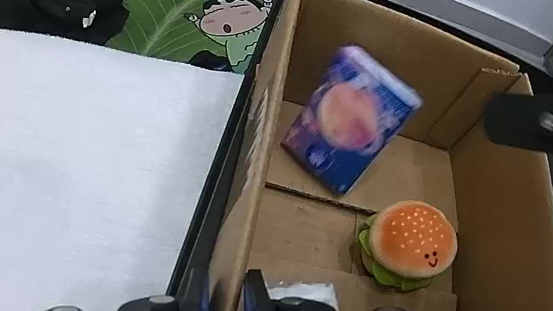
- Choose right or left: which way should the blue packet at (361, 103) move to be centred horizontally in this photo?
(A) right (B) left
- (B) left
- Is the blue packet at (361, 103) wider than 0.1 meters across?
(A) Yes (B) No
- (B) No
